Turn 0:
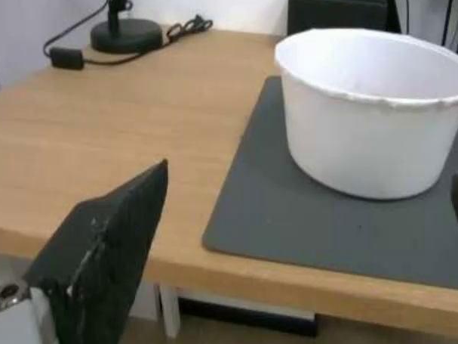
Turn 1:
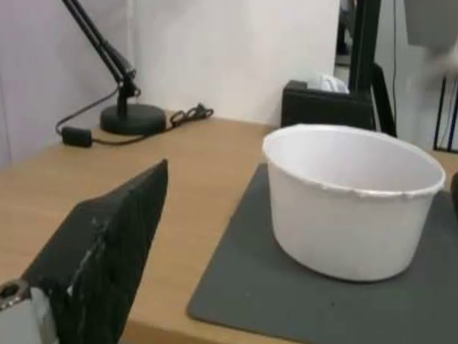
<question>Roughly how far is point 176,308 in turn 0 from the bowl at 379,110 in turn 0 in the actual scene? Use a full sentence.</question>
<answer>The Euclidean distance from point 176,308 in turn 0 to the bowl at 379,110 in turn 0 measures 1.054 m.</answer>
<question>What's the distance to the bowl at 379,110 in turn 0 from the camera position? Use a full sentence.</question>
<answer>Relative to the camera, the bowl at 379,110 in turn 0 sits at a depth of 0.314 m.</answer>
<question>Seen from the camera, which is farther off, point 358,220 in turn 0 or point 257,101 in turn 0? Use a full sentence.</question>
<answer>Between point 358,220 in turn 0 and point 257,101 in turn 0, the one lying at greater depth is point 257,101 in turn 0.</answer>
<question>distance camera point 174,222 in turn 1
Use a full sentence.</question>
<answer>From the lens, point 174,222 in turn 1 is about 0.517 m away.</answer>
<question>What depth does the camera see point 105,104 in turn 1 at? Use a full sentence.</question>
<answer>Point 105,104 in turn 1 appears at a camera distance of 1.045 m.</answer>
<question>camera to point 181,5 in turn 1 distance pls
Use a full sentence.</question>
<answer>Point 181,5 in turn 1 appears at a camera distance of 0.961 m.</answer>
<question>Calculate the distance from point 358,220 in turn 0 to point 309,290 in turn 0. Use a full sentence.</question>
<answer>A straight line from point 358,220 in turn 0 to point 309,290 in turn 0 would be 0.086 m long.</answer>
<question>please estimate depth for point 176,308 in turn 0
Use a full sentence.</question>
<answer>From the lens, point 176,308 in turn 0 is about 1.248 m away.</answer>
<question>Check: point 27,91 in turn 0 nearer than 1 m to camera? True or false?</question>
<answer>true</answer>
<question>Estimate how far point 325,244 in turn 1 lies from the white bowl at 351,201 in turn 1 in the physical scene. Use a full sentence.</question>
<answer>The white bowl at 351,201 in turn 1 and point 325,244 in turn 1 are 0.052 m apart.</answer>
